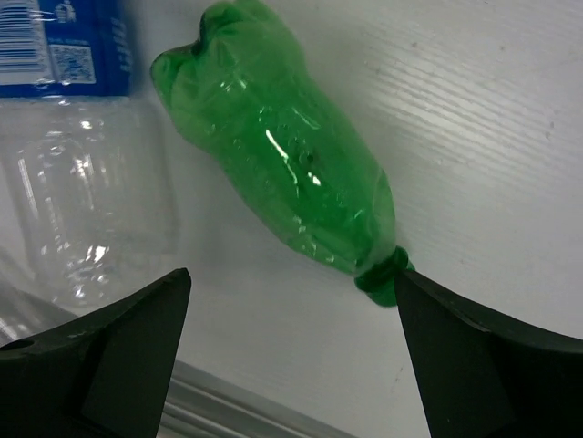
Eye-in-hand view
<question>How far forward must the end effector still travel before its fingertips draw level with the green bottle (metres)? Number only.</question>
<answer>0.035</answer>
